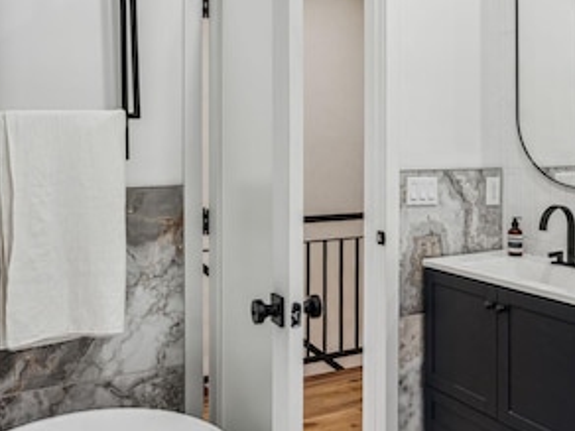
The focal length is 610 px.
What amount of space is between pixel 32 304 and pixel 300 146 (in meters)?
0.94

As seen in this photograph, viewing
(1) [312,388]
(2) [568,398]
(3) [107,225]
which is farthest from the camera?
(1) [312,388]

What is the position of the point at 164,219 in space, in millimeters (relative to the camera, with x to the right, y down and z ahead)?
(-415, 7, 2061)

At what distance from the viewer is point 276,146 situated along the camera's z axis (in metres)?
1.41

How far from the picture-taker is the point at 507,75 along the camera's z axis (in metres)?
2.74

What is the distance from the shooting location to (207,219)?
211 cm

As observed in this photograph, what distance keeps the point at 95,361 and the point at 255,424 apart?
0.61 m

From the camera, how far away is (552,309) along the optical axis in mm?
2119

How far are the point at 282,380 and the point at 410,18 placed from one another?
5.70 ft

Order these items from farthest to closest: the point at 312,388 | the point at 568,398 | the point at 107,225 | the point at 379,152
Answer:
the point at 312,388 > the point at 379,152 > the point at 568,398 > the point at 107,225

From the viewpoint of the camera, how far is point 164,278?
6.80ft

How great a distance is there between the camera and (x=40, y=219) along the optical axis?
1.73 m

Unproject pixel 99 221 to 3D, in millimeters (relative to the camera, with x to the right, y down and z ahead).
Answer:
(-550, 11, 1786)

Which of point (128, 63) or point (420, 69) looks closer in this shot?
point (128, 63)

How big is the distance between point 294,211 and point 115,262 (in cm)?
72

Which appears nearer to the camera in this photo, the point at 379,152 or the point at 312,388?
the point at 379,152

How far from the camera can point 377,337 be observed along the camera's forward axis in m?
2.66

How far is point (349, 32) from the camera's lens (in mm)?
3765

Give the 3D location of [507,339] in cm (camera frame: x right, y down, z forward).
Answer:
(81, 45, 232)

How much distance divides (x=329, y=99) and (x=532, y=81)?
1409 mm

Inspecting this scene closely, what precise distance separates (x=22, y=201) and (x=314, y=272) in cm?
238

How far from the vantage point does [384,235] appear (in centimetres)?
258

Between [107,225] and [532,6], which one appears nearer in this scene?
[107,225]
